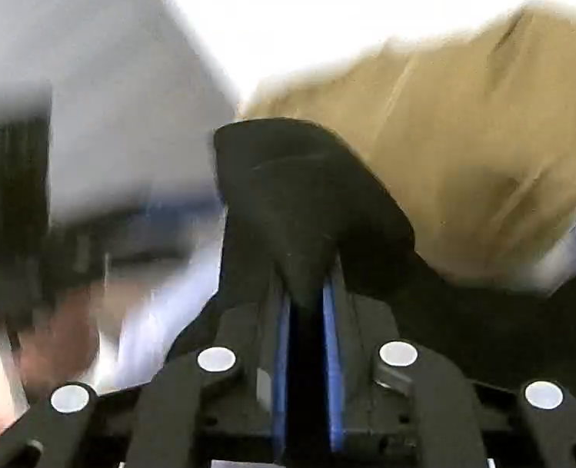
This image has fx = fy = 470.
> is the point at 427,371 more distant from the lens than the point at 154,148
Return a boolean.
False
> distance the point at 464,21 and the point at 197,436
I need it in inches. No need to be exact.
I'd say 22 inches.
> Work out how far the point at 85,181 is from the camera's viewpoint. I need it in inches. No need to be exact.
It's about 59 inches away.
> By what amount is the point at 179,94 deeper than the point at 197,436, in inches? No need to be exact.
55 inches, approximately.
> I'm checking: the point at 383,320 further than 2 inches from the camera? Return a boolean.
True
> How far is the point at 464,21 from me, looking through this camera, in inches? No need to be exact.
Looks like 20 inches.
